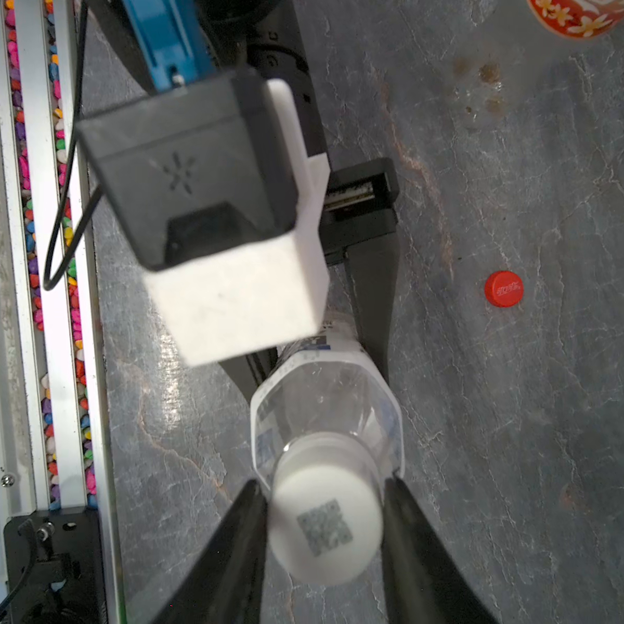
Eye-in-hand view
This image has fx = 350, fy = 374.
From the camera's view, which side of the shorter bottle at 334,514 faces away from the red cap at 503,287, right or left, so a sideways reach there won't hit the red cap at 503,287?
left

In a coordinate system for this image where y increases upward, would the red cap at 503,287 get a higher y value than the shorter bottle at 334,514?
yes

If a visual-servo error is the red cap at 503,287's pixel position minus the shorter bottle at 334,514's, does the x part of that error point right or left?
right

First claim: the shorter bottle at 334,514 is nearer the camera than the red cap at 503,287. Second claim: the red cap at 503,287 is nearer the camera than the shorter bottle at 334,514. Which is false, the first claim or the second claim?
the second claim

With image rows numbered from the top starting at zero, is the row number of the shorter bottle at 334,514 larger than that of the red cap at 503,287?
yes

